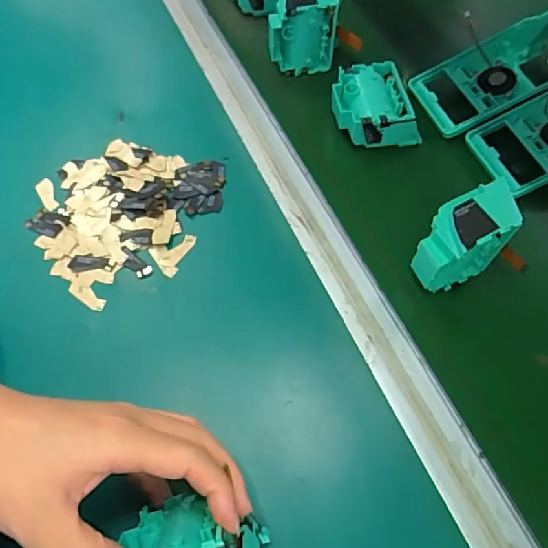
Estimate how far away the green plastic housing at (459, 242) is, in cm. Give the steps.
Opposite edges: (410, 265), (518, 208)
True size ~ 9.4 cm
Apparent size = sqrt((518 - 410)**2 + (265 - 208)**2) = 122 px
Focal length ~ 480 px
Depth = focal length * true size / apparent size = 480 * 9.4 / 122 = 37.0 cm
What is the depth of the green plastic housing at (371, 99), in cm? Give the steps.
Opposite edges: (331, 106), (412, 106)
True size ~ 7.8 cm
Apparent size = 412 - 331 = 81 px
Depth = focal length * true size / apparent size = 480 * 7.8 / 81 = 46.2 cm
